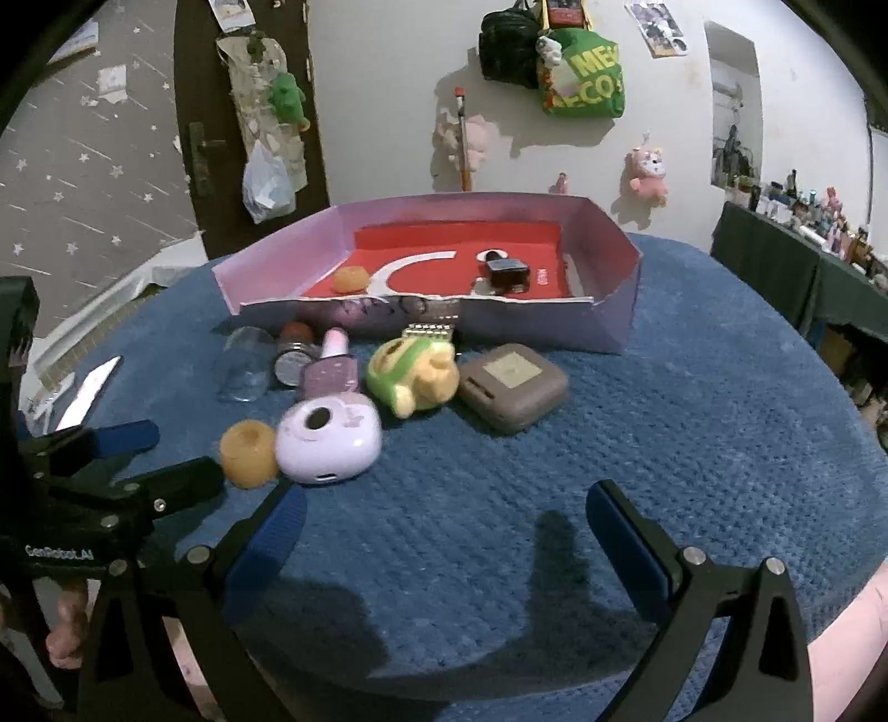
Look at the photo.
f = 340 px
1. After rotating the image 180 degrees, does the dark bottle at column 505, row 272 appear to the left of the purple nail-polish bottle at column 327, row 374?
Yes.
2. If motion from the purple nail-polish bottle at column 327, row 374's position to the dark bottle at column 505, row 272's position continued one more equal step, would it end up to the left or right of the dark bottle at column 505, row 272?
Right.
